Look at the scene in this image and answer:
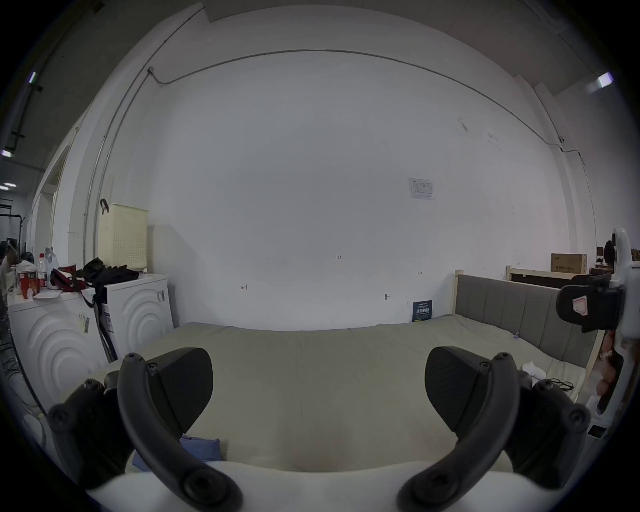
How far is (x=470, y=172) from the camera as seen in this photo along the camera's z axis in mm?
1275

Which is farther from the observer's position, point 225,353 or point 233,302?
point 233,302

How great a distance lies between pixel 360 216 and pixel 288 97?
1.196m

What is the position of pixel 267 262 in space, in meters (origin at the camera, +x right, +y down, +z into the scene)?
(-0.348, 0.036, 1.226)

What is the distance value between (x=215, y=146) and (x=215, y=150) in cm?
3.9

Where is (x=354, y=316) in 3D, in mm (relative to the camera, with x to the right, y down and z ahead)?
(234, 412, 1243)

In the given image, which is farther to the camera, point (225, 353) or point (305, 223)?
point (305, 223)

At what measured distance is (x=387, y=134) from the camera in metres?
1.247

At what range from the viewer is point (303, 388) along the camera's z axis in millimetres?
573

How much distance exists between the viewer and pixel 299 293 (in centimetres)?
123.0

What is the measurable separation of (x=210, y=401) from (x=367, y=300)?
1.083 meters

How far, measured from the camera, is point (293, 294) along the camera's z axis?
1229 millimetres

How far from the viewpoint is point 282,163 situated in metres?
1.221

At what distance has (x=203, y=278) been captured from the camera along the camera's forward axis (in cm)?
121.1

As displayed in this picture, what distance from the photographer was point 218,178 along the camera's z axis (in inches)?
47.44

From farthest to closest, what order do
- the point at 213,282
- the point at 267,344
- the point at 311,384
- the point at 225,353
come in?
the point at 213,282 → the point at 267,344 → the point at 225,353 → the point at 311,384

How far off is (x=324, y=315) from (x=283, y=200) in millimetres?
825

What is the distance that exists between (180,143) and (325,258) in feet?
5.331

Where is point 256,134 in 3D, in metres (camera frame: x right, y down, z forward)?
(-0.493, -0.943, 1.207)

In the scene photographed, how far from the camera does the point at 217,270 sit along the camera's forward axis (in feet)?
3.983

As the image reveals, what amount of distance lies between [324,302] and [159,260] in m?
1.380

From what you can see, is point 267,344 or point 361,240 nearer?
point 267,344

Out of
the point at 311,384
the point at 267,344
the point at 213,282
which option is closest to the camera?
the point at 311,384
